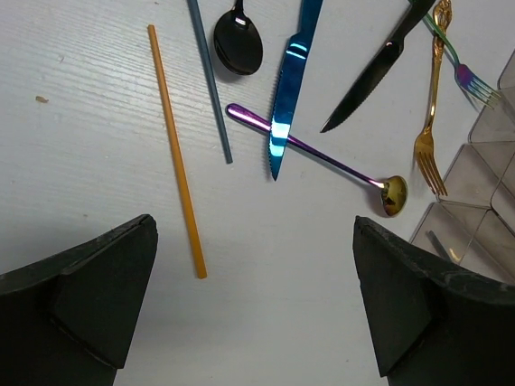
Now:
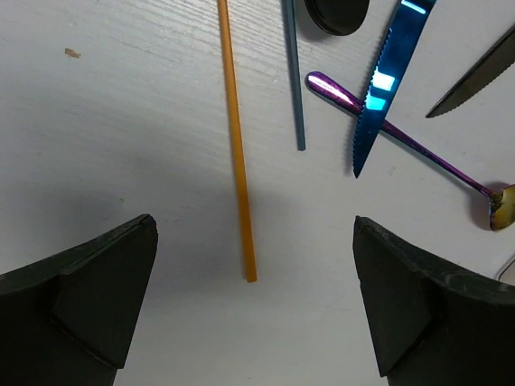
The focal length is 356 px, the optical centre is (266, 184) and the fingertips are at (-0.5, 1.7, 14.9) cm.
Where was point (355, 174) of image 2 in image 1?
[274, 179]
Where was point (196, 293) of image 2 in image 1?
[154, 293]
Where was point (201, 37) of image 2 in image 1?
[143, 83]
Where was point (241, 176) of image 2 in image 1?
[185, 188]
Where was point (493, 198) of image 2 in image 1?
[383, 190]
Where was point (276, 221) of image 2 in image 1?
[216, 223]
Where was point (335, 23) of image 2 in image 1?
[241, 67]
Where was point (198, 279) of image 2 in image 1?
[155, 280]
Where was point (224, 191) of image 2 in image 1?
[172, 201]
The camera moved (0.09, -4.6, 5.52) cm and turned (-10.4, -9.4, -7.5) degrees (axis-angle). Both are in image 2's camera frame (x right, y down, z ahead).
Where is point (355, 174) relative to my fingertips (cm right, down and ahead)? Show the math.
Match in image 1: (274, 179)
Lens distortion: small
With the camera's turn undone = (274, 179) rotated by (10.4, 9.4, 7.5) degrees = (339, 118)
Disparity in y = 118 - 174 = -56 px
Pixels from centre = 118 - 184 = -66 px
Depth = (focal length * move down - pixels from centre * move ahead) / disparity = (356 * (-4.6) - (-66) * 5.52) / (-56) = (-1637.6 - (-364.32)) / (-56) = -1273.28 / (-56) = 22.7 cm
Right of the camera = (x - centre x) * depth / focal length = (355 - 266) * 22.7 / 356 = 5.7 cm
Down from the camera = (y - centre y) * depth / focal length = (174 - 184) * 22.7 / 356 = -0.6 cm
Offset = (right, down, depth) - fingertips = (5.7, -0.6, 22.7) - (-0.5, 1.7, 14.9) = (6.2, -2.3, 7.8) cm
Would closing now pinch that exact spot? no
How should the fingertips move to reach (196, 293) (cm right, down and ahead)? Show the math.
Match in image 1: (154, 293)
Lens distortion: small
With the camera's turn undone = (154, 293) rotated by (10.4, 9.4, 7.5) degrees = (210, 212)
Disparity in y = 212 - 293 = -81 px
Pixels from centre = 212 - 184 = 28 px
Depth = (focal length * move down - pixels from centre * move ahead) / disparity = (356 * (-4.6) - 28 * 5.52) / (-81) = (-1637.6 - 154.56) / (-81) = -1792.16 / (-81) = 22.1 cm
Right of the camera = (x - centre x) * depth / focal length = (196 - 266) * 22.1 / 356 = -4.3 cm
Down from the camera = (y - centre y) * depth / focal length = (293 - 184) * 22.1 / 356 = 6.8 cm
Offset = (right, down, depth) - fingertips = (-4.3, 6.8, 22.1) - (-0.5, 1.7, 14.9) = (-3.8, 5.1, 7.2) cm
Would closing now pinch that exact spot? no
